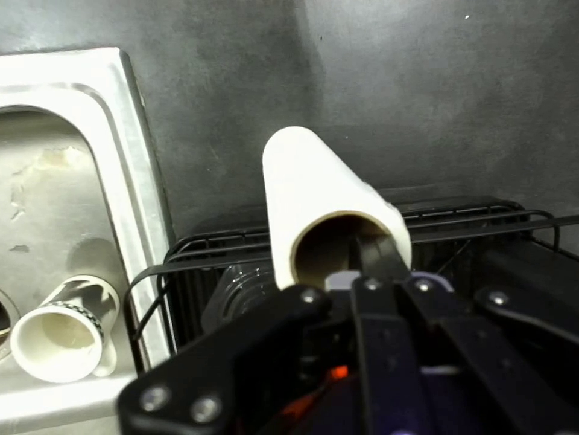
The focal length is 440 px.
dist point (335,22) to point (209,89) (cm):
10.8
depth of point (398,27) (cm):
33.7
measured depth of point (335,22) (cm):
33.3
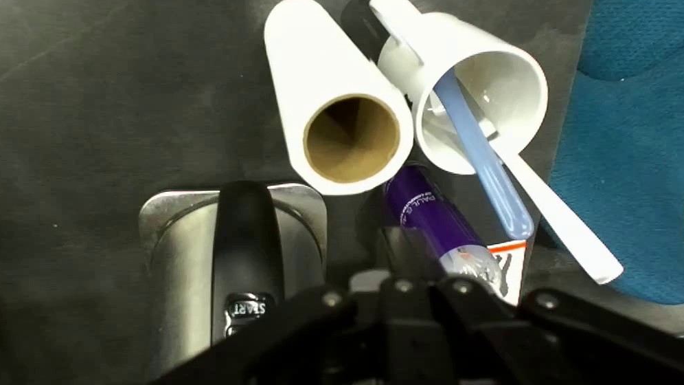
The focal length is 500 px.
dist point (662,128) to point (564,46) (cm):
70.5
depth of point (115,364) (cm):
51.1
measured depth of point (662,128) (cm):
99.8
